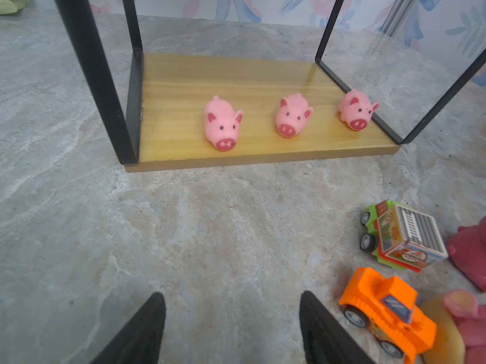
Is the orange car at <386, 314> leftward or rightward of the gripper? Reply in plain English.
I'm going with right.

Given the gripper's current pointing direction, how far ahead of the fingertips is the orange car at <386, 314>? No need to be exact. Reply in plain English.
Around 1 cm to go.

